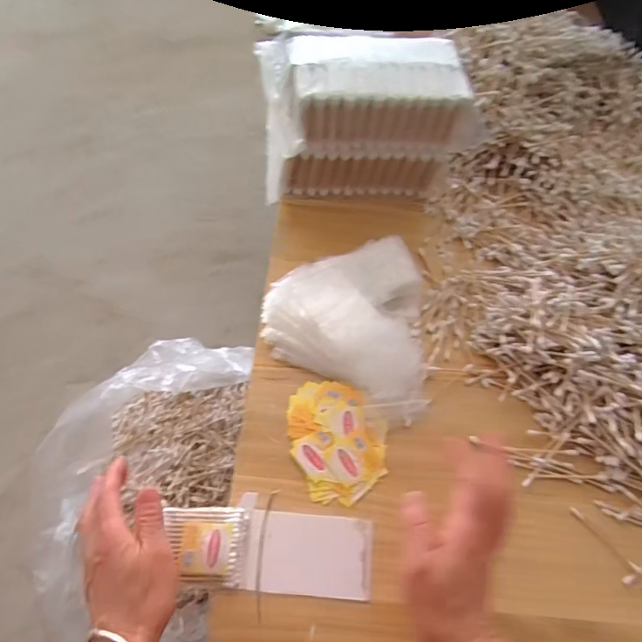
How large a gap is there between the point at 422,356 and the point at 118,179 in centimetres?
125.9

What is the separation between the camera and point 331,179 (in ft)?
1.979

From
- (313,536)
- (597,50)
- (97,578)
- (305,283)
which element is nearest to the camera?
(97,578)

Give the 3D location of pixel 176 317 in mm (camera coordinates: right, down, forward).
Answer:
(-301, -8, 1021)

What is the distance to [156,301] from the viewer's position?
104.0 cm

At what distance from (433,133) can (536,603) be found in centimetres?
47.5

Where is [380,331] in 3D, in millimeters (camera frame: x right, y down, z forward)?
(59, 11, 482)

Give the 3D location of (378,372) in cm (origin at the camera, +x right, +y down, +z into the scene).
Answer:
(5.5, 5.0, 47.3)

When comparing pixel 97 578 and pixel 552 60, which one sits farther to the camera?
pixel 552 60

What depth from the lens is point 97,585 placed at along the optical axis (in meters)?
0.335

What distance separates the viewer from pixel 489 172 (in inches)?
24.71

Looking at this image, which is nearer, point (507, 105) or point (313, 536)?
point (313, 536)

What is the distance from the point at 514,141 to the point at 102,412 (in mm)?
709

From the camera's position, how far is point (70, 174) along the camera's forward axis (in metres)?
1.419

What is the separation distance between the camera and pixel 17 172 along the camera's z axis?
140.6 cm

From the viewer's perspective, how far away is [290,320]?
493 mm

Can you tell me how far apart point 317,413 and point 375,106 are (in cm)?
32.5

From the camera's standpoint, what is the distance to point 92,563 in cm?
34.4

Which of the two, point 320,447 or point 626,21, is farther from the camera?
point 626,21

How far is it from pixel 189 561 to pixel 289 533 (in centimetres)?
8.2

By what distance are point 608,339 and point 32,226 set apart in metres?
1.412

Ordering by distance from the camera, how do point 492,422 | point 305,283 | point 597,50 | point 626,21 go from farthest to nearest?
point 626,21 → point 597,50 → point 305,283 → point 492,422

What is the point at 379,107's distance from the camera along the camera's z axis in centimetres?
52.1
